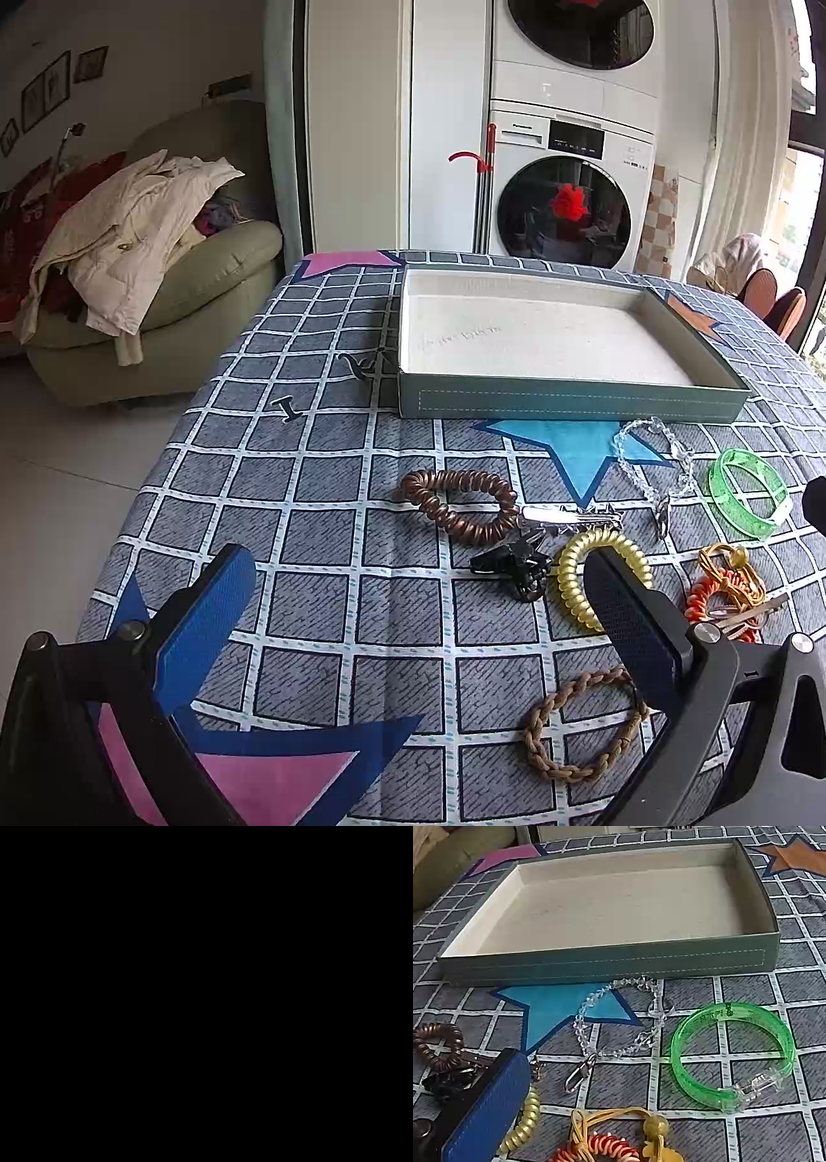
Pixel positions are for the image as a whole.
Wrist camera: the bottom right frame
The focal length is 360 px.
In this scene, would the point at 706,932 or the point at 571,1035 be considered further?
the point at 706,932

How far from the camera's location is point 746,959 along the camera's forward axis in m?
0.249

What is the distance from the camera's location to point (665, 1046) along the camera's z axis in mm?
227

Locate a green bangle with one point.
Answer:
(732, 1053)

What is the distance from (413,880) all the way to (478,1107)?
3.748 feet

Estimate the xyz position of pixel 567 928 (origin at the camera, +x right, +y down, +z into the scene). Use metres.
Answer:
(-0.052, -0.063, 0.345)

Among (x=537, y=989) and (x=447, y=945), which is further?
(x=447, y=945)

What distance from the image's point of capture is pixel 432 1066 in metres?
0.239

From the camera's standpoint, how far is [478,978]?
297mm

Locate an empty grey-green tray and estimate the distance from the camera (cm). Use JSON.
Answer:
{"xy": [607, 955], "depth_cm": 26.1}

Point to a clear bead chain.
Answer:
(619, 1018)

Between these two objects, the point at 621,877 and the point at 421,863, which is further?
the point at 421,863

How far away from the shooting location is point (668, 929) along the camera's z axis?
31.5 centimetres

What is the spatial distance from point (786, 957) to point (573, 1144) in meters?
0.212

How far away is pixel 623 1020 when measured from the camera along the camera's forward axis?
0.250 m

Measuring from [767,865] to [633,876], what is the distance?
16.8cm

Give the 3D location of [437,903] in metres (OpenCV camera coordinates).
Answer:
(-0.281, -0.126, 0.481)

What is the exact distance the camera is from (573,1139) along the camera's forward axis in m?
0.179

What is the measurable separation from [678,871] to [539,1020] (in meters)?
0.253

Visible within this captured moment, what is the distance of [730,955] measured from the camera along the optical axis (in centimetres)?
24.8
